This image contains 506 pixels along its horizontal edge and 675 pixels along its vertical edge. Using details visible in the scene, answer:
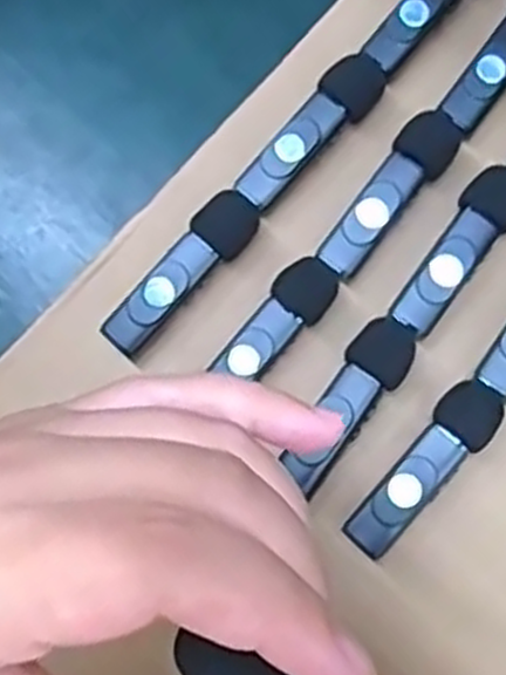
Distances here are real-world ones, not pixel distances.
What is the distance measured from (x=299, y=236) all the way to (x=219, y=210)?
31mm

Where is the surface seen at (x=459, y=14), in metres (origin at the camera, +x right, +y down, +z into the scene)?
(0.075, -0.117, 0.326)

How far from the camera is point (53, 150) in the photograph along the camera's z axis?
0.363 m

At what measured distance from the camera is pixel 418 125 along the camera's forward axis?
30.6 cm

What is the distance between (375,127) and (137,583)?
0.721 feet

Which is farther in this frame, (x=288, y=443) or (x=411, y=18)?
(x=411, y=18)

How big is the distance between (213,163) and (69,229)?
0.066m

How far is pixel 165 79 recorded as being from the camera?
0.366 m

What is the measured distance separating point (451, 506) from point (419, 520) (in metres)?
0.011

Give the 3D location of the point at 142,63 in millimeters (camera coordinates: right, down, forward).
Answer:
(-44, -109, 367)

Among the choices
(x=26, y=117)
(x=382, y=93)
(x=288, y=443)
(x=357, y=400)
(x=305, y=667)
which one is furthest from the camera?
(x=26, y=117)

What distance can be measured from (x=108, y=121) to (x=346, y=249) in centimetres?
12.1

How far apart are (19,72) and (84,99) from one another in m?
0.029

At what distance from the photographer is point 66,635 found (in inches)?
5.80

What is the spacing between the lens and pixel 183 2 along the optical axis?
0.370 meters

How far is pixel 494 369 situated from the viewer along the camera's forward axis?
29.1cm

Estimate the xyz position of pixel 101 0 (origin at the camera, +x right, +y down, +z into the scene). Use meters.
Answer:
(-0.061, -0.136, 0.372)

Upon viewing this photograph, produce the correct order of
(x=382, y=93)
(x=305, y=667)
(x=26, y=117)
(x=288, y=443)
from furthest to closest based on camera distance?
1. (x=26, y=117)
2. (x=382, y=93)
3. (x=288, y=443)
4. (x=305, y=667)

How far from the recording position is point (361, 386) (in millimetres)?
292

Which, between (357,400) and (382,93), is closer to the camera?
(357,400)

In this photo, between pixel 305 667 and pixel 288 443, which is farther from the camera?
pixel 288 443

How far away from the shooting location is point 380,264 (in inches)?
12.23

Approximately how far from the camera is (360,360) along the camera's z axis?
0.295 meters
